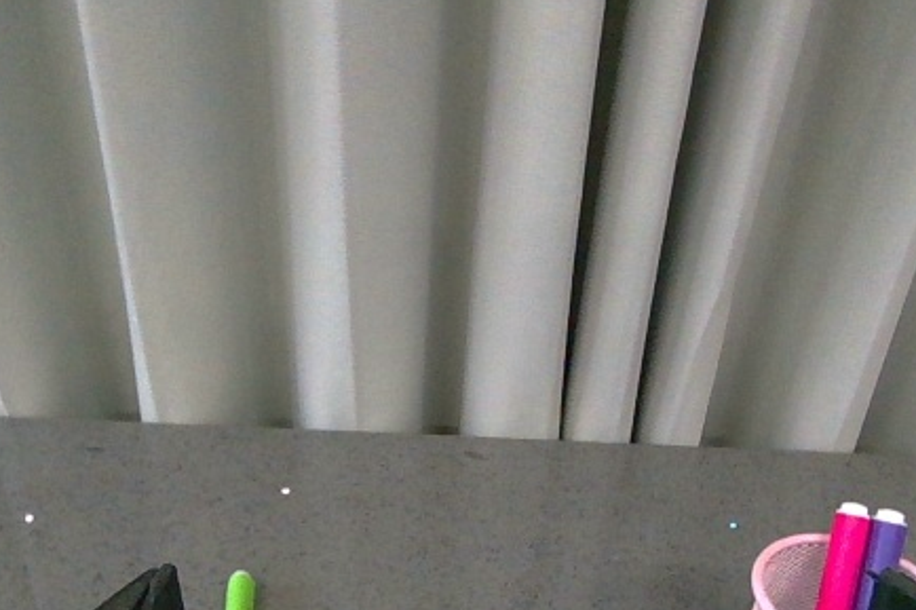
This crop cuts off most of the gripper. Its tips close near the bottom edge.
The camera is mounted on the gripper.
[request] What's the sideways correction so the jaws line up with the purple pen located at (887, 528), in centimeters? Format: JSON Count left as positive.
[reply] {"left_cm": -18.4}
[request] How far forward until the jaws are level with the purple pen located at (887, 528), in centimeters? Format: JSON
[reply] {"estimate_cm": 21.2}
